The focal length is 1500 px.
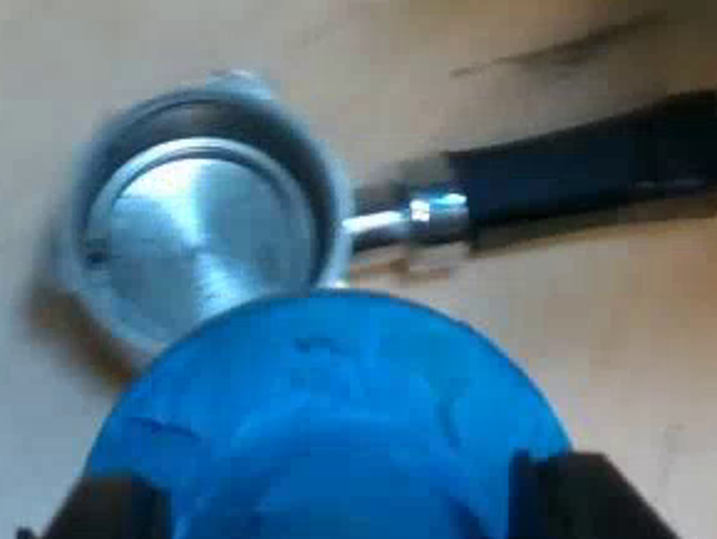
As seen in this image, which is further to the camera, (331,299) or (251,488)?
(331,299)

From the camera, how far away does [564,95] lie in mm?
386

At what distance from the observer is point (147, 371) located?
0.143 meters

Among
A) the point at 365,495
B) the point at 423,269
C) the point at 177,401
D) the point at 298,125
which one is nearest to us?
the point at 365,495

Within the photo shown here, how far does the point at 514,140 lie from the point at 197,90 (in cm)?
9.4

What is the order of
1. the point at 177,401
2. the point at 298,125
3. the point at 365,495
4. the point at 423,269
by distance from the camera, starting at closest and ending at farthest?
the point at 365,495
the point at 177,401
the point at 298,125
the point at 423,269

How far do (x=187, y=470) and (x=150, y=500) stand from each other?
0.021m

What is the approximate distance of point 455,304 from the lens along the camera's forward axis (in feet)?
1.171

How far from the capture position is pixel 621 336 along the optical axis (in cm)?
36.2

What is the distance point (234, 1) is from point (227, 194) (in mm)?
71

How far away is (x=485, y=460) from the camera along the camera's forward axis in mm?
140

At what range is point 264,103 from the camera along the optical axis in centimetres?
31.9

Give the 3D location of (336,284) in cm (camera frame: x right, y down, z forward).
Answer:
(-0.5, 0.3, 31.1)

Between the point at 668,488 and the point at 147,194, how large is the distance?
0.446 ft

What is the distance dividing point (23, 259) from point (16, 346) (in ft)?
0.069

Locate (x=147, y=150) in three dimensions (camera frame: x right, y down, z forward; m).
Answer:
(-0.046, -0.026, 0.325)

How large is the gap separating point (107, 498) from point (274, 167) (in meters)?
0.221

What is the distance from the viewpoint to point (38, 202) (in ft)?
1.134

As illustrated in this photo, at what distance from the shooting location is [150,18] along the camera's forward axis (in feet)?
1.217

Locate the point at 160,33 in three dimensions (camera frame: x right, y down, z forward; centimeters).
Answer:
(-4.9, -5.8, 37.0)

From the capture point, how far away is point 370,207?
0.341 m

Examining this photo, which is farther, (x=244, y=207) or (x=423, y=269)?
(x=423, y=269)

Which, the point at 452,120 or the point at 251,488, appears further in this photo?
the point at 452,120
